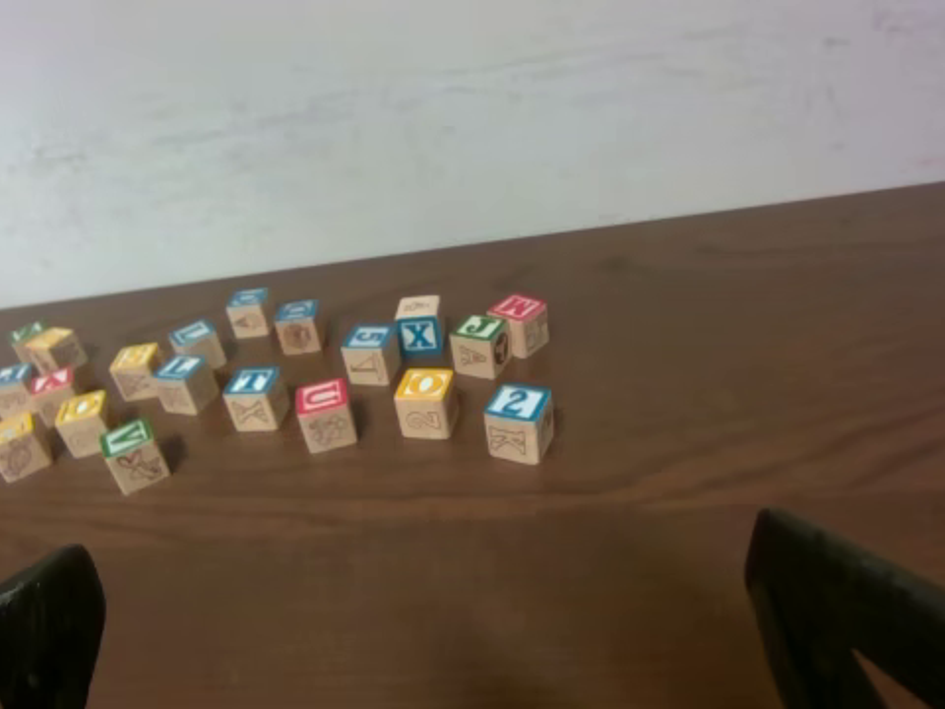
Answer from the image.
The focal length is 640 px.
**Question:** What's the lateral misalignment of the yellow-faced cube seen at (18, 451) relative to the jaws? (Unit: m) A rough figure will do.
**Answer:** Left by 0.25 meters.

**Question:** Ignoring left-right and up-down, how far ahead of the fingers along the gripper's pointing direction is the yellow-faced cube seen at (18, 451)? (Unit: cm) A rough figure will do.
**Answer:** About 27 centimeters.

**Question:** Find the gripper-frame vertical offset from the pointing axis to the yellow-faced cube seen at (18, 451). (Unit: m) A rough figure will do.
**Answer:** Down by 0.16 meters.

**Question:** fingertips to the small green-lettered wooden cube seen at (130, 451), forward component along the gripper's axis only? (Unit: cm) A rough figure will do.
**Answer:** About 25 centimeters.

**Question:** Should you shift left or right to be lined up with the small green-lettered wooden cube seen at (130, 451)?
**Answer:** Left.

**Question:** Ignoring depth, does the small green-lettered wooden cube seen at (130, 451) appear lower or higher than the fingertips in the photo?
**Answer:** Higher.

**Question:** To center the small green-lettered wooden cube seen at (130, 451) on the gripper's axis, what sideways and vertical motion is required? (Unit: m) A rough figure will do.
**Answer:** Left by 0.16 meters, down by 0.14 meters.

